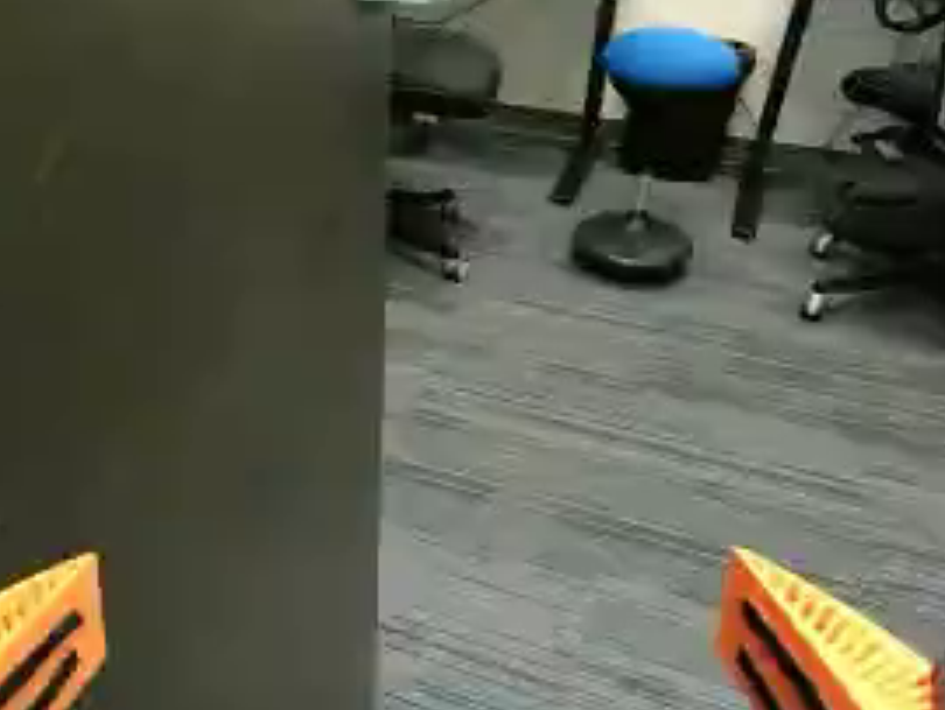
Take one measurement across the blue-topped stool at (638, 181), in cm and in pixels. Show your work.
Physical size ≈ 62.3 cm
Edge pixels: (608, 278), (688, 28)
Apparent size = √((688 − 608)² + (278 − 28)²) = 262 px
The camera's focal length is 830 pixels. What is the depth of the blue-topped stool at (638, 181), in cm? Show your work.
Depth = focal length × physical size / apparent size = 830 × 62.3 / 262 = 197.4 cm
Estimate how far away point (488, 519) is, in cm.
151.8
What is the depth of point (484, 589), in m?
1.39
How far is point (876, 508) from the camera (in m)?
1.56
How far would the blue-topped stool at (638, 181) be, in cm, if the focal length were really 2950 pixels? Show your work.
Depth = focal length × physical size / apparent size = 2950 × 62.3 / 262 = 701.5 cm
